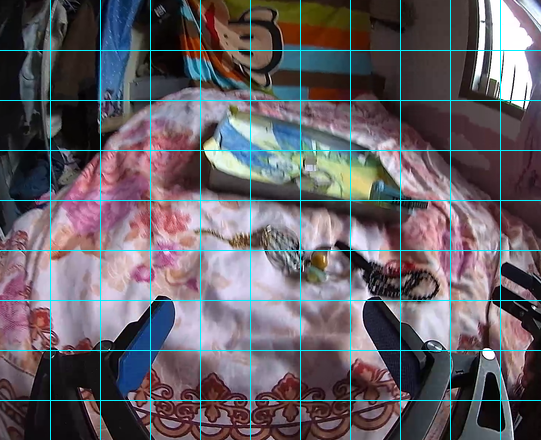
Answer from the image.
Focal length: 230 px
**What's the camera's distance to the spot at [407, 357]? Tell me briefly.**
It's 0.059 metres away.

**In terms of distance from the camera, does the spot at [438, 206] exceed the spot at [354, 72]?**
no

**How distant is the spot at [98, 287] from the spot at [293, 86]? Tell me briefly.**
It comes to 1.720 metres.

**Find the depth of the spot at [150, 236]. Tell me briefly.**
0.195 metres or so.

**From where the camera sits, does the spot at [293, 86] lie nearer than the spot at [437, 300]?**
no

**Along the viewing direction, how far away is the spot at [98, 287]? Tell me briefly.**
I'd estimate 0.136 metres.

